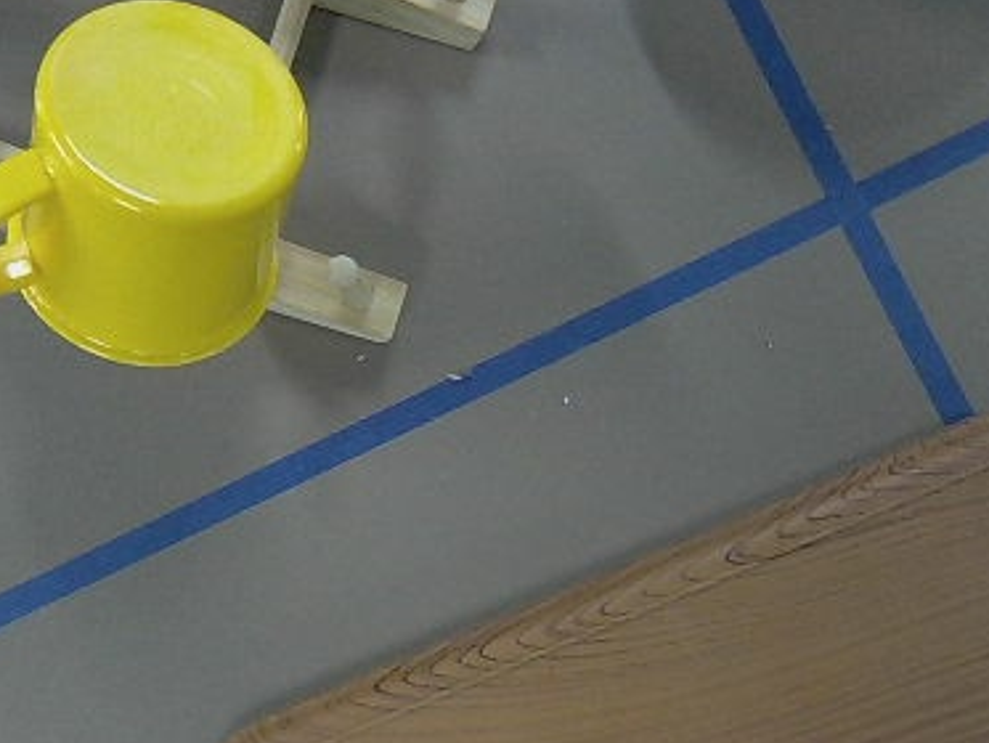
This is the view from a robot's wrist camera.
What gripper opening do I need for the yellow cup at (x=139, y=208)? 6.7 centimetres or so.
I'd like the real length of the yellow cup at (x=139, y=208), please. Best guess, 9.4 centimetres.
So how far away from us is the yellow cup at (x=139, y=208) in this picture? 28.7 centimetres from the camera.
